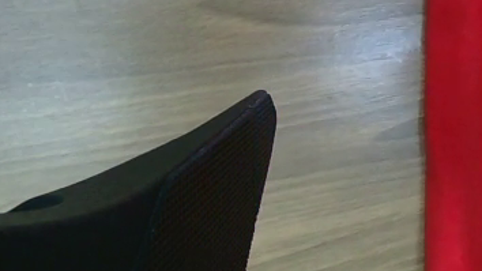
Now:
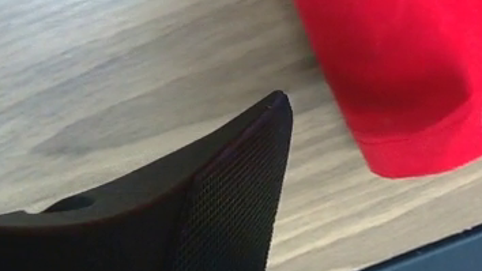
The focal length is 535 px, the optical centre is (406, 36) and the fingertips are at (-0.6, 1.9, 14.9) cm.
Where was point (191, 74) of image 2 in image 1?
[355, 259]
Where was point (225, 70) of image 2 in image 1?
[373, 259]
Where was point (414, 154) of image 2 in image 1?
out of view
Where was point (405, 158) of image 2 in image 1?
out of view
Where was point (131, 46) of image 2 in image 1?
[335, 237]
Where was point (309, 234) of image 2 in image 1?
out of view
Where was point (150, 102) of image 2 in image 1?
out of view
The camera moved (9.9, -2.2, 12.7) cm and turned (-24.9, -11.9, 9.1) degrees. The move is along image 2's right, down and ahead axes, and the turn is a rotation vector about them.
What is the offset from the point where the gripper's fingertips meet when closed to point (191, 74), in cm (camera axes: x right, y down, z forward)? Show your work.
In image 1: (355, 259)
Lens distortion: small
With the camera's turn undone = (355, 259) rotated by (24.9, 11.9, -9.1) degrees = (483, 12)
Parallax in x = 483 - 191 = 292 px
Pixels from centre = 483 - 406 = 77 px
Depth = (focal length × move right - pixels from centre × move ahead) / parallax = (535 × 9.9 - 77 × 12.7) / 292 = (5296.5 - 977.9) / 292 = 4318.6 / 292 = 14.8 cm
Right of the camera = (x - centre x) × depth / focal length = (191 - 406) × 14.8 / 535 = -5.9 cm
Down from the camera = (y - centre y) × depth / focal length = (74 - 36) × 14.8 / 535 = 1.1 cm
From the fingertips = (right, down, depth) - fingertips = (-5.9, 1.1, 14.8) - (-0.6, 1.9, 14.9) = (-5.3, -0.8, -0.1) cm
Is that point where the fingertips would close? no
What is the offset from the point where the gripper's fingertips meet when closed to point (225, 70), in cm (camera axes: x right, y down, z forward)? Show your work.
In image 1: (373, 259)
Lens distortion: small
With the camera's turn undone = (373, 259) rotated by (24.9, 11.9, -9.1) degrees = (500, 10)
Parallax in x = 500 - 225 = 275 px
Pixels from centre = 500 - 406 = 94 px
Depth = (focal length × move right - pixels from centre × move ahead) / parallax = (535 × 9.9 - 94 × 12.7) / 275 = (5296.5 - 1193.8) / 275 = 4102.7 / 275 = 14.9 cm
Right of the camera = (x - centre x) × depth / focal length = (225 - 406) × 14.9 / 535 = -5.0 cm
Down from the camera = (y - centre y) × depth / focal length = (70 - 36) × 14.9 / 535 = 0.9 cm
From the fingertips = (right, down, depth) - fingertips = (-5.0, 0.9, 14.9) - (-0.6, 1.9, 14.9) = (-4.4, -1.0, 0.0) cm
Is that point where the fingertips would close? maybe
